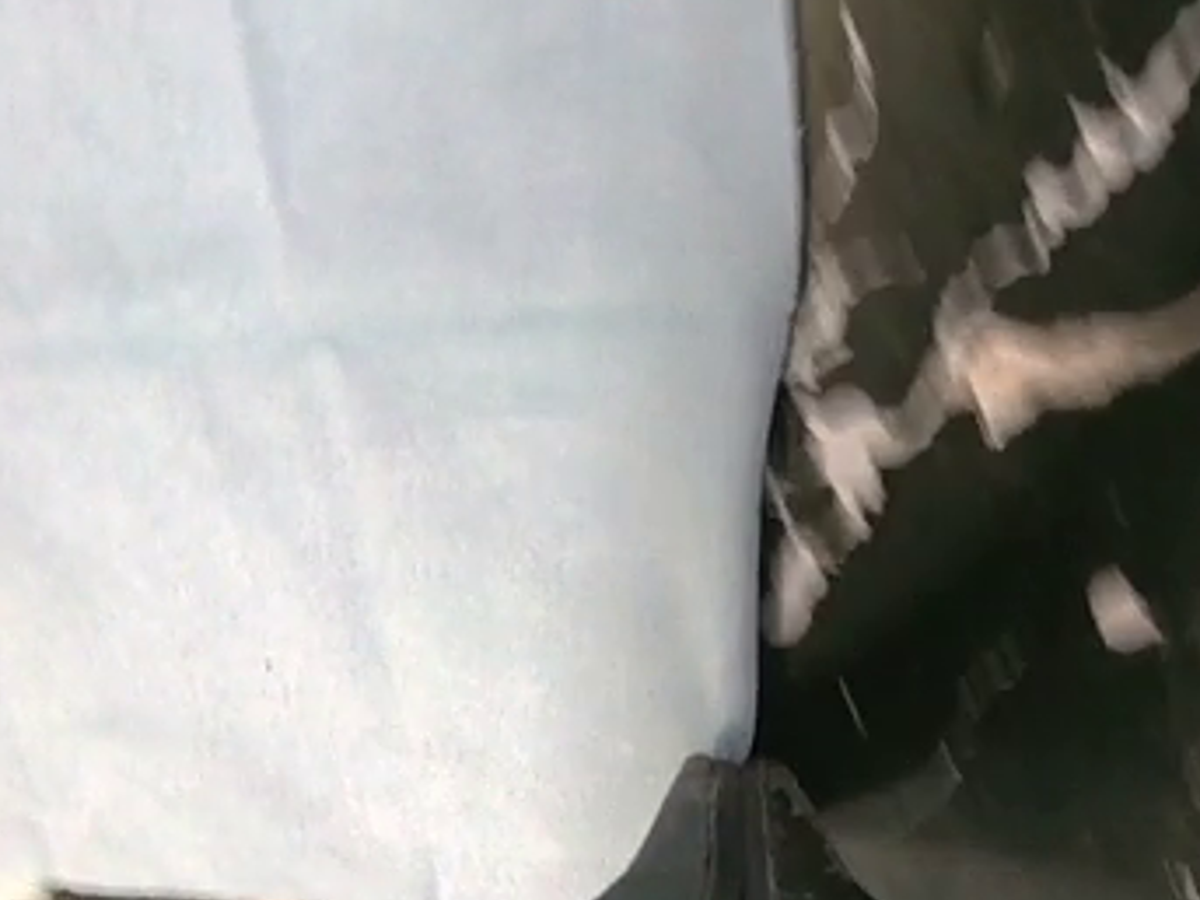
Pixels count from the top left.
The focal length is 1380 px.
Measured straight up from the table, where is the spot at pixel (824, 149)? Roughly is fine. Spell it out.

Zero centimetres

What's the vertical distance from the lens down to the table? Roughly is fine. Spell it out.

Thirteen centimetres

